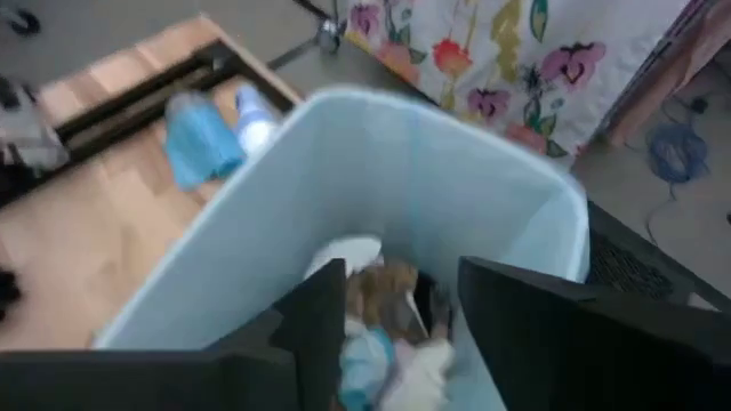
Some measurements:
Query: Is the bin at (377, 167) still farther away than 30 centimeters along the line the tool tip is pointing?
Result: No.
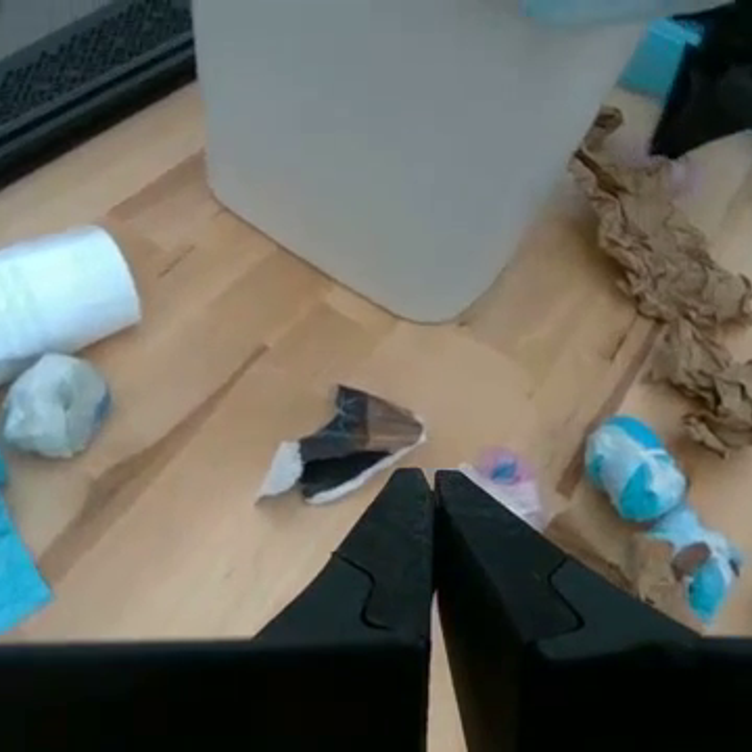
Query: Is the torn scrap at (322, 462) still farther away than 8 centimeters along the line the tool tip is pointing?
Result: Yes.
